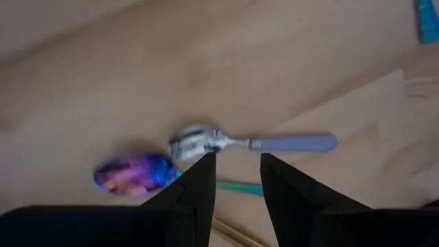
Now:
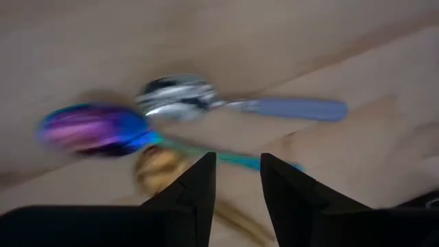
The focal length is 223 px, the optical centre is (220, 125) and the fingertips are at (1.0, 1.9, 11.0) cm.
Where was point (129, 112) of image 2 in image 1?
[160, 156]
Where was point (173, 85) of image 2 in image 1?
[193, 133]
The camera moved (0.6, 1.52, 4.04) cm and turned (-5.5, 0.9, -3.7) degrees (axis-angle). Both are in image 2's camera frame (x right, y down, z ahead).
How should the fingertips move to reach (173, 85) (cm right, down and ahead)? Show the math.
In image 1: (193, 133)
Lens distortion: small
With the camera's turn undone = (193, 133) rotated by (5.5, -0.9, 3.7) degrees = (190, 110)
Disparity in y = 110 - 85 = 25 px
Pixels from centre = 110 - 125 = -15 px
Depth = (focal length * move down - pixels from centre * move ahead) / disparity = (223 * 1.52 - (-15) * 4.04) / 25 = (338.96 - (-60.6)) / 25 = 399.56 / 25 = 16.0 cm
Right of the camera = (x - centre x) * depth / focal length = (173 - 220) * 16.0 / 223 = -3.4 cm
Down from the camera = (y - centre y) * depth / focal length = (85 - 125) * 16.0 / 223 = -2.9 cm
Offset = (right, down, depth) - fingertips = (-3.4, -2.9, 16.0) - (1.0, 1.9, 11.0) = (-4.4, -4.8, 5.0) cm
Between the fingers? no
